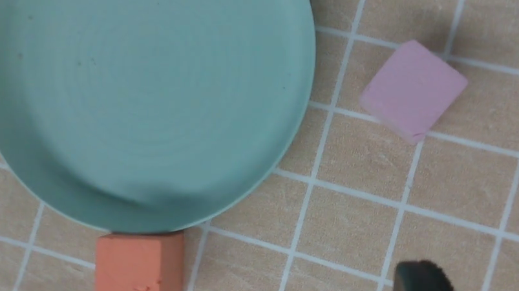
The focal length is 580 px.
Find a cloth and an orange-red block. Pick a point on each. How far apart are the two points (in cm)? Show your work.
Cloth: pixel (494, 273), depth ~ 29.1 cm
Orange-red block: pixel (139, 272), depth ~ 29.0 cm
Difference in the image plane ~ 17.6 cm
Depth difference = 29.1 - 29.0 = 0.1 cm
Distance = sqrt(difference in the image plane**2 + depth difference**2) = sqrt(17.6**2 + 0.1**2) = 17.6 cm
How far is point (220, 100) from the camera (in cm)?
31.8
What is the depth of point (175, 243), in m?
0.308
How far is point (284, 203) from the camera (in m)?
0.312
